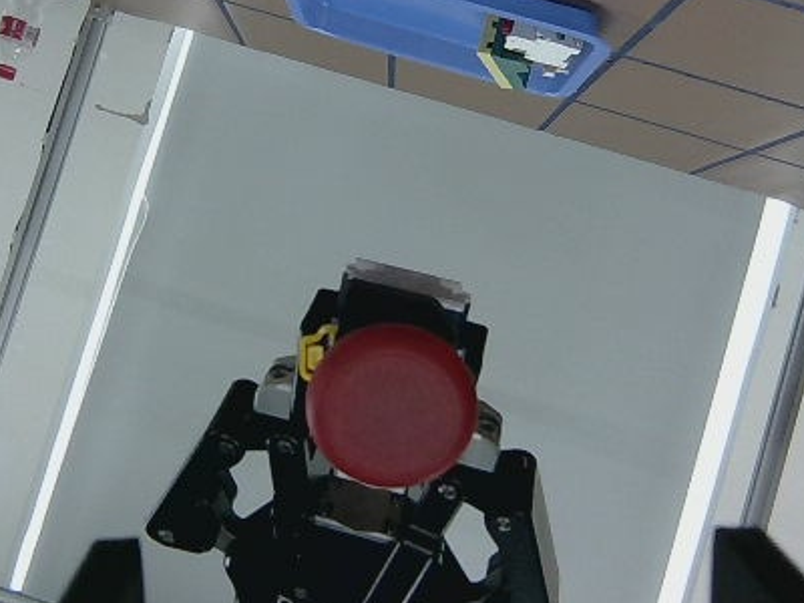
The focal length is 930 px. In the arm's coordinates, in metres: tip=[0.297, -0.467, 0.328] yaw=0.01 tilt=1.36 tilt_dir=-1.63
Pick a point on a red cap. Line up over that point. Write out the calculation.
Red cap: at (390, 405)
Where the gripper would land: above the image
Error right in the image ≈ -0.010 m
Error up in the image ≈ -0.054 m
Image right, in the arm's axes = (cos(yaw), sin(yaw)) = (cos(0.01), sin(0.01)) = (1.000, 0.010)
Image up, in the arm's axes = (-sin(yaw), cos(yaw)) = (-0.010, 1.000)
Move = error right * image right + error up * image up = -0.010 * (1.000, 0.010) + (-0.054) * (-0.010, 1.000) = (-0.009, -0.054) m
Target = tip + move = (0.297, -0.467) + (-0.009, -0.054) = (0.288, -0.521) m
Length of the move = sqrt((-0.009)^2 + (-0.054)^2) = 0.055 m
Lined up before the move (within 0.02 m)? 0.055 >= 0.02, so no
